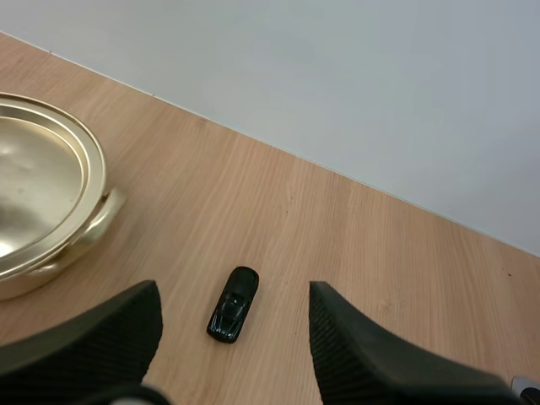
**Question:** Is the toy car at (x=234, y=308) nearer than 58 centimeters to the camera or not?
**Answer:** yes

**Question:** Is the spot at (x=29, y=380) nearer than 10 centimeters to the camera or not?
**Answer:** yes

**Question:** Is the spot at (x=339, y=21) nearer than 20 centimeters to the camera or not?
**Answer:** no

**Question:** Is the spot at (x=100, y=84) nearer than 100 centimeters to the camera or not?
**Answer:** yes

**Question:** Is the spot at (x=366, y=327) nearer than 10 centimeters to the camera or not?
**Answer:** yes

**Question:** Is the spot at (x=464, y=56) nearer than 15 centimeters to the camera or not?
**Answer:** no

